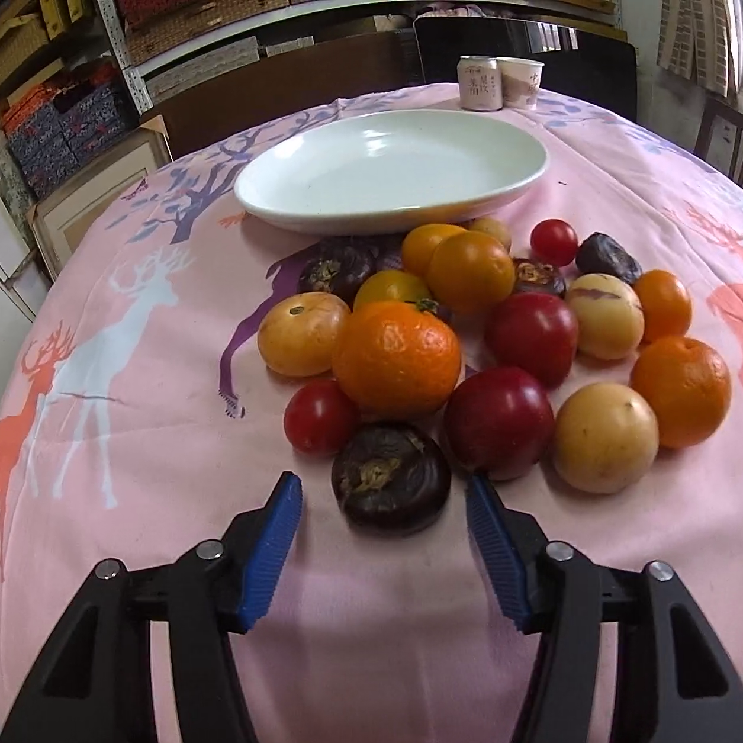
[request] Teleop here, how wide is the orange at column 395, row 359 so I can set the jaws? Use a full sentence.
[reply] The orange at column 395, row 359 is approximately 4.3 cm in width.
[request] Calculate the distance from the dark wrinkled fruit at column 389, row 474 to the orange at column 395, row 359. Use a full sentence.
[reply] Between the dark wrinkled fruit at column 389, row 474 and the orange at column 395, row 359, the distance is 3.7 cm.
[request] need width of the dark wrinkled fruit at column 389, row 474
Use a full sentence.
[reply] From the image, the width of the dark wrinkled fruit at column 389, row 474 is estimated at 3.9 cm.
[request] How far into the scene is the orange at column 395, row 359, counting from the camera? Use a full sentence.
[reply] The range from the camera to the orange at column 395, row 359 is 11.5 cm.
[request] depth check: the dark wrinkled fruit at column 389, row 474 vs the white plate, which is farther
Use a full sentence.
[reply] Of the pair the dark wrinkled fruit at column 389, row 474 and the white plate, the one farther out is the white plate.
